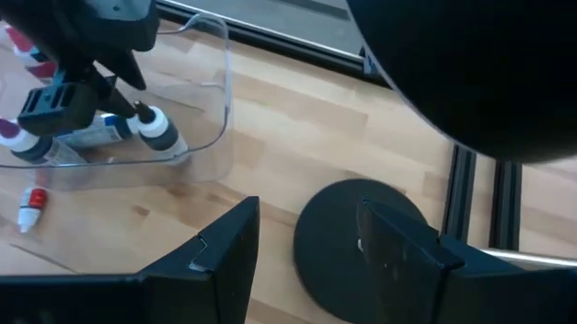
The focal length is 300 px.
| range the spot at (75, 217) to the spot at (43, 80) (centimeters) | 18 |
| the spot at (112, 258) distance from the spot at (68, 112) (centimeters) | 16 |
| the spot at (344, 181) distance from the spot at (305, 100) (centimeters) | 13 |
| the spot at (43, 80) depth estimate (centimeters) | 37 |
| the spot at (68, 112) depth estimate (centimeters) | 25 |
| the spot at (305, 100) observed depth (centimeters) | 41 |
